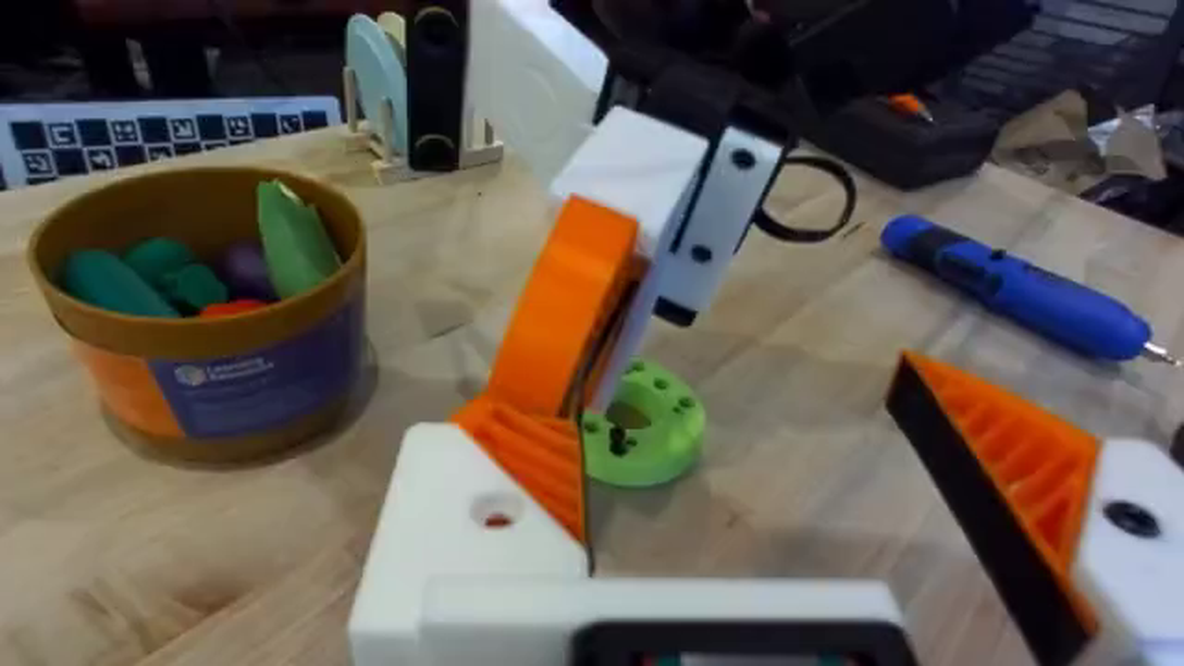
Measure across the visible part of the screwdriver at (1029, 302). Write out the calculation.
Actual size ≈ 4.3 cm
Opposite edges: (1020, 323), (1044, 271)
Apparent size = √((1044 − 1020)² + (323 − 271)²) = 57 px
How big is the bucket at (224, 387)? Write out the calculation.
Actual size ≈ 15.4 cm
Opposite edges: (196, 169), (196, 461)
Apparent size = 461 − 169 = 292 px
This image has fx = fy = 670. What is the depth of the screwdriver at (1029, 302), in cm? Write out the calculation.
Distance from the camera = focal length × actual size / apparent size = 670 × 4.3 / 57 = 50.5 cm
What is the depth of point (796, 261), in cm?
57.7
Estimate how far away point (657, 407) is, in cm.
38.9
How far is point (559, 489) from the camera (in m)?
0.12
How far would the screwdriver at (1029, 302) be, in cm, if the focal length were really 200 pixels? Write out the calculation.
Distance from the camera = focal length × actual size / apparent size = 200 × 4.3 / 57 = 15.1 cm
